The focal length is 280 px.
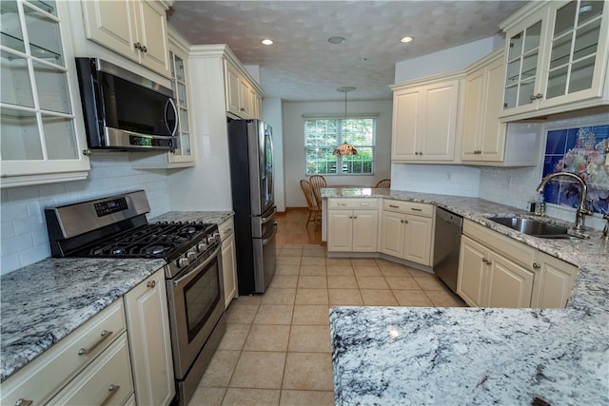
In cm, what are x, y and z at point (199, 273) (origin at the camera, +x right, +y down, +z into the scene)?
(-66, 45, 177)

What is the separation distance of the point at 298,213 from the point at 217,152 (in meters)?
4.54

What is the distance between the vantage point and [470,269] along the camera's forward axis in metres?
2.43

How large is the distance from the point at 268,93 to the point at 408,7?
4.01 metres

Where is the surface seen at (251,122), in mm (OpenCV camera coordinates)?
(-480, -735, 2543)

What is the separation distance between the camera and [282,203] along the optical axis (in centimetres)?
693

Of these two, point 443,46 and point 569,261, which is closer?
point 569,261

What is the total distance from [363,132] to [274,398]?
655 cm

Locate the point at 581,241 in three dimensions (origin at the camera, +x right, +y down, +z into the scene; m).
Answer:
(1.65, 0.23, 1.66)

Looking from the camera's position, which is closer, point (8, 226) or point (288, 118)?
point (8, 226)

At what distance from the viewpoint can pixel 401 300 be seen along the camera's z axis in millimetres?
2748

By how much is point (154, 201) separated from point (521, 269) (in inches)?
110

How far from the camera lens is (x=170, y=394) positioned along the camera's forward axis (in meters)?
1.51

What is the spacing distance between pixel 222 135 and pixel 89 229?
4.36 feet

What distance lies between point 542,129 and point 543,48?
0.77 m

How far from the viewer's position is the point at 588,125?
1992mm

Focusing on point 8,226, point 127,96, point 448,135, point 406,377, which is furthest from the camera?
point 448,135

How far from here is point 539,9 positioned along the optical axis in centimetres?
194

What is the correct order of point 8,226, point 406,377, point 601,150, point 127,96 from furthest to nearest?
point 601,150 > point 127,96 > point 8,226 > point 406,377

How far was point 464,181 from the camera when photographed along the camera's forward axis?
11.5 feet

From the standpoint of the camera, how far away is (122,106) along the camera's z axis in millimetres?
1462

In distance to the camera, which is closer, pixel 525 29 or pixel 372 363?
pixel 372 363

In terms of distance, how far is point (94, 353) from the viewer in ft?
3.28
